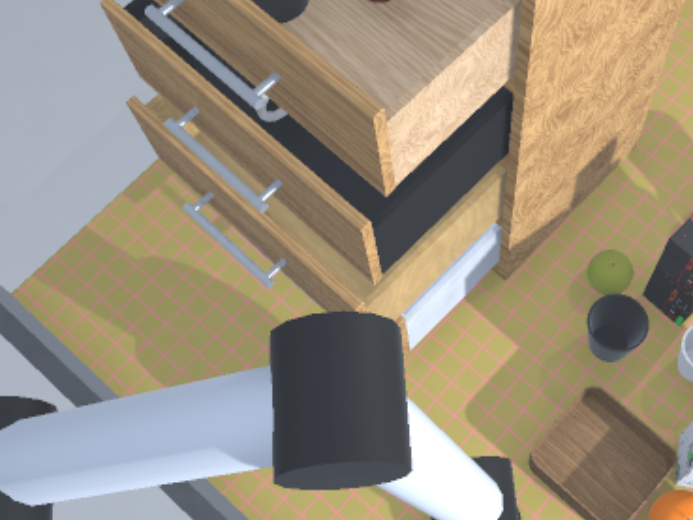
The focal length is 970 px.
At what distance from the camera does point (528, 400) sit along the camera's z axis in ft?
4.016

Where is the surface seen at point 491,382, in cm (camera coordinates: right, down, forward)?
(18.7, 15.8, 123.9)

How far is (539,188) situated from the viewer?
1117mm

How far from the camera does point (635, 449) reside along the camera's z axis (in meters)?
1.181

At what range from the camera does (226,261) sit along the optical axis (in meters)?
1.349

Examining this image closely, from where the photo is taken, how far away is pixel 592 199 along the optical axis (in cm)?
132.4

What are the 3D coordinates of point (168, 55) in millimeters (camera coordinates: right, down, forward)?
(-170, -197, 951)

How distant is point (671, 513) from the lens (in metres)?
1.083

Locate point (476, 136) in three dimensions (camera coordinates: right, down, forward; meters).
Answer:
(0.124, -0.118, 0.915)

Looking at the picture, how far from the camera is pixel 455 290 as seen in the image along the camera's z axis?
4.010 feet

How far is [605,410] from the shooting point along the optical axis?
1.205m

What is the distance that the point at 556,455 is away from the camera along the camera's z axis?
119.0 centimetres
